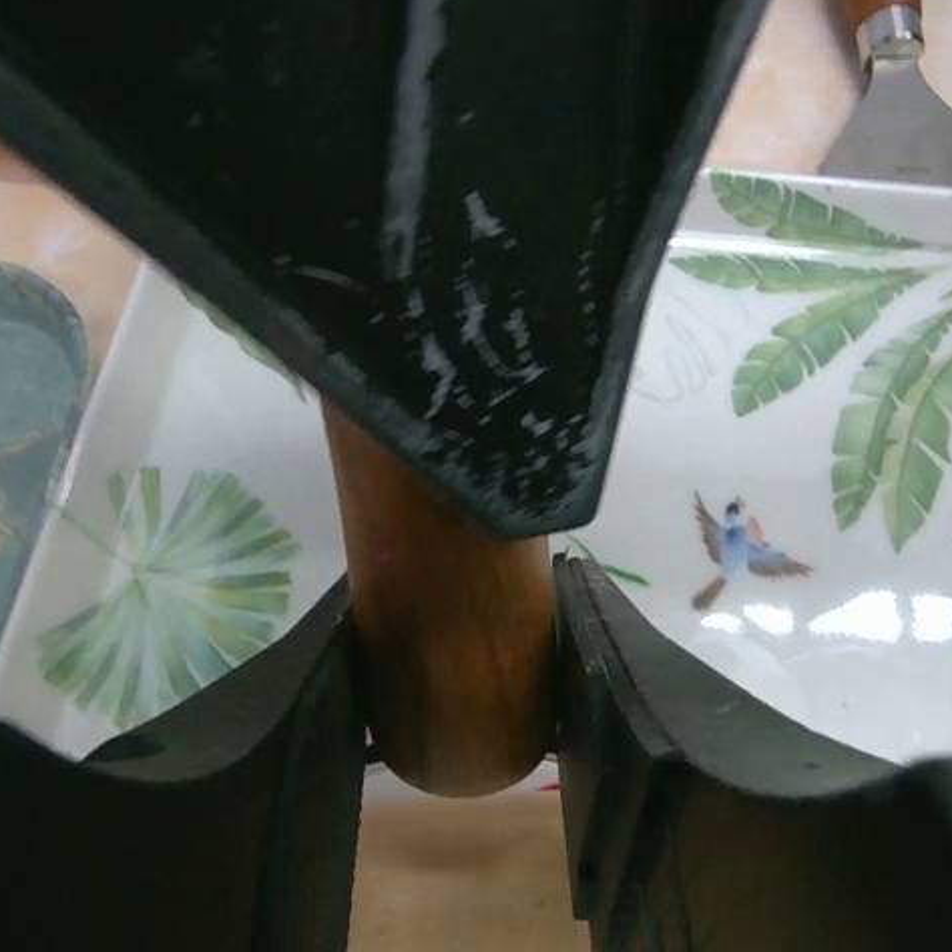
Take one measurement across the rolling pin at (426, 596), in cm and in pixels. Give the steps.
Physical size ≈ 2.6 cm
Opposite edges: (353, 607), (552, 578)
Size in the image = sqrt((552 - 353)^2 + (607 - 578)^2) = 201 px
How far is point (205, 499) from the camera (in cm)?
24.0
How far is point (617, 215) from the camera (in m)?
0.069
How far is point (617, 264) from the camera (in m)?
0.072
